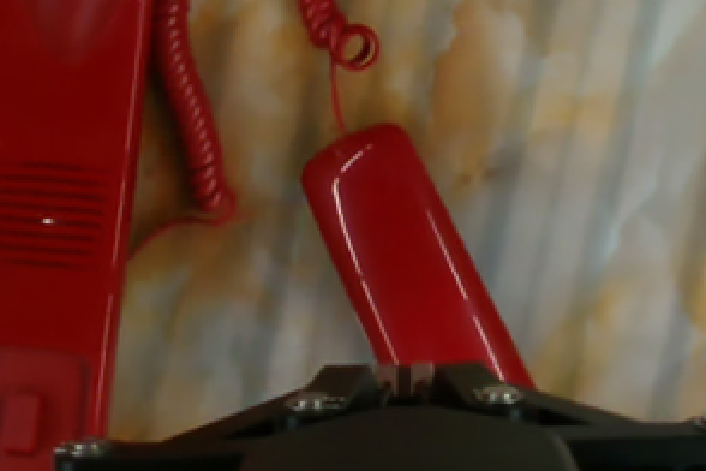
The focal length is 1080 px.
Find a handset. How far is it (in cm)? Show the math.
Position in the image: (416, 291)
Edges: (350, 305), (462, 248)
Span in the image = sqrt((462 - 350)^2 + (305 - 248)^2) = 126 px
True span: about 4.6 cm
Distance = focal length * true span / span in the image = 1080 * 4.6 / 126 = 39.4 cm
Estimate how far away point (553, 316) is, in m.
0.43
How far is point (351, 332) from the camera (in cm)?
43.0
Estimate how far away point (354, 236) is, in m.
0.40
